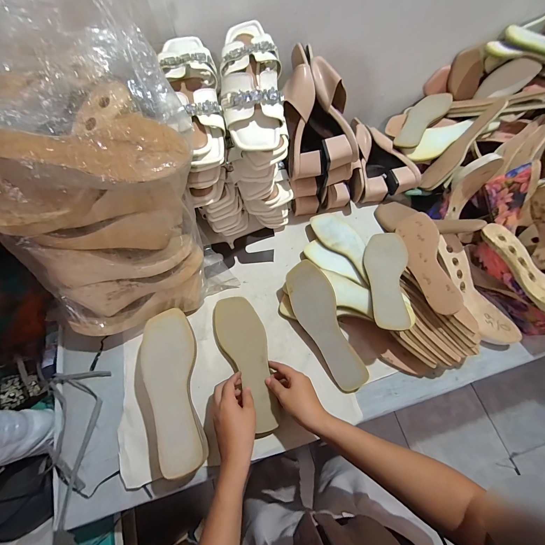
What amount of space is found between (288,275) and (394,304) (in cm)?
20.0

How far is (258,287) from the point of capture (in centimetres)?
57.5

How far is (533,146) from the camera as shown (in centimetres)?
59.4

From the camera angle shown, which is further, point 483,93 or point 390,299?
point 483,93

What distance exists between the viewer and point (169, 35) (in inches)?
18.14

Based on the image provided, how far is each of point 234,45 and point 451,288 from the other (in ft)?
1.840

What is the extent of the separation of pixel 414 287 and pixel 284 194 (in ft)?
1.075

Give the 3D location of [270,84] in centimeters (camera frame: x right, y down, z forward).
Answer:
(-0.2, -28.3, 39.7)

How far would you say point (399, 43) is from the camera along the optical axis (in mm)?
591

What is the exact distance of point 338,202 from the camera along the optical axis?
0.643 m

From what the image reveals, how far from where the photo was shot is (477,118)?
627mm

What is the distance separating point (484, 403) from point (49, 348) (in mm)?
1572

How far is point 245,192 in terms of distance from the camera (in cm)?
52.6

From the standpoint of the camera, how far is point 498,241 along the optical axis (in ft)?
1.750

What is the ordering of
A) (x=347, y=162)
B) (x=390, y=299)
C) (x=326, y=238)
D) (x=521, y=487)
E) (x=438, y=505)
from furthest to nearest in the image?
(x=521, y=487)
(x=326, y=238)
(x=347, y=162)
(x=390, y=299)
(x=438, y=505)

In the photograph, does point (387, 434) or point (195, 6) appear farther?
point (387, 434)

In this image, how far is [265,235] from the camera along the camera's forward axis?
63.4 cm

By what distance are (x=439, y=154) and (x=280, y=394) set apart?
2.155 feet

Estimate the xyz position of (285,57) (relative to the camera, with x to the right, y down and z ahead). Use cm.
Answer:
(2.6, -43.3, 53.1)

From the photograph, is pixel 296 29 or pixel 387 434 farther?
pixel 387 434

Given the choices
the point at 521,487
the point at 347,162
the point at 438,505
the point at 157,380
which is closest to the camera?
the point at 438,505

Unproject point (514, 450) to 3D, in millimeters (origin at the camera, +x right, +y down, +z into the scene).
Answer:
(991, 729, 1077)

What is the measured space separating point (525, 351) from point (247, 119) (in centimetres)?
69.0
